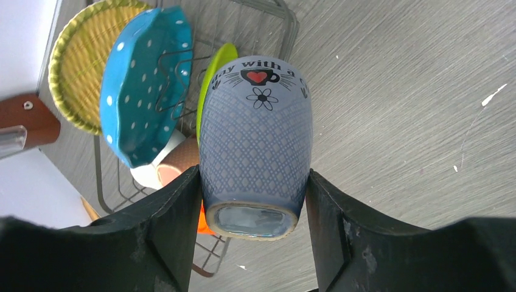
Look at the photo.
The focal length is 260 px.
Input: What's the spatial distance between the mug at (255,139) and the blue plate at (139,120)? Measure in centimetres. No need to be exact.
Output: Roughly 24 cm.
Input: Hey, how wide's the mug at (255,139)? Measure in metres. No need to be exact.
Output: I'd estimate 0.06 m.
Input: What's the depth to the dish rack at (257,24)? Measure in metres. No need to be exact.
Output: I'd estimate 0.34 m.
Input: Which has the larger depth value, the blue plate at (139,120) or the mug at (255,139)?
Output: Farther: the blue plate
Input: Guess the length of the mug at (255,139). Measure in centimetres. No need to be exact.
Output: 10 cm.
